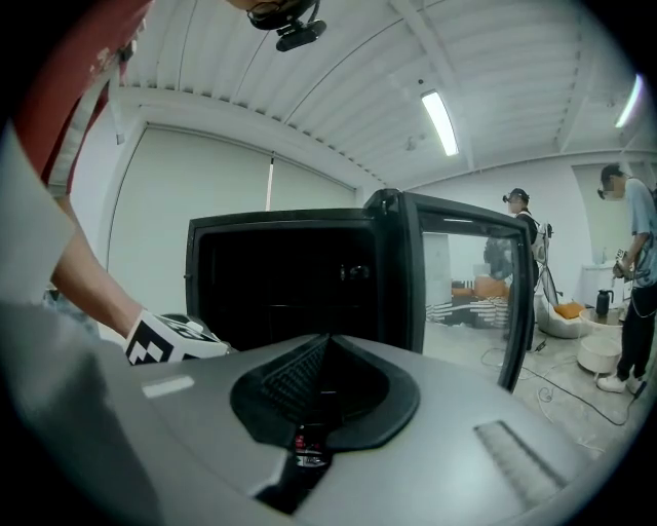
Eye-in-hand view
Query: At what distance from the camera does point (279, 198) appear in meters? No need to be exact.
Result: 2.0m.
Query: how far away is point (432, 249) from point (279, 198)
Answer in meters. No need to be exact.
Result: 2.1m.
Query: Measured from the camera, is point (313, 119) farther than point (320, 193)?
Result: No.
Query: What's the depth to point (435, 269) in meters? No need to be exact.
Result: 0.2m.
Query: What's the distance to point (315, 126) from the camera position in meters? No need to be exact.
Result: 1.8m.
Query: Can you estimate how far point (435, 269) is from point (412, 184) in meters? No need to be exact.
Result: 3.6m.
